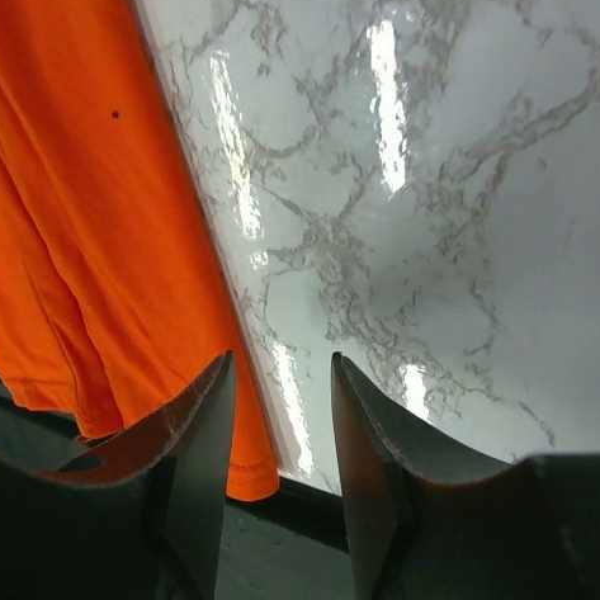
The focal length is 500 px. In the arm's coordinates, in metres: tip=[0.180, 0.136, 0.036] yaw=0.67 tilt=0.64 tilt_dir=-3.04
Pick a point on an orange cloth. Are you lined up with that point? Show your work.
Orange cloth: pixel (34, 159)
Where the gripper would land if lowered straight down: (322, 325)
Error right in the picture ≈ -0.126 m
Error up in the picture ≈ 0.041 m
Picture right, in the arm's axes = (cos(yaw), sin(yaw)) = (cos(0.67), sin(0.67)) = (0.784, 0.621)
Picture up, in the arm's axes = (-sin(yaw), cos(yaw)) = (-0.621, 0.784)
Move = error right · picture right + error up · picture up = -0.126 · (0.784, 0.621) + 0.041 · (-0.621, 0.784) = (-0.124, -0.046) m
New position = tip + move = (0.180, 0.136) + (-0.124, -0.046) = (0.056, 0.090) m
Length of the move = √((-0.124)² + (-0.046)²) = 0.132 m
Lined up (within 0.02 m)? 0.132 ≥ 0.02, so no
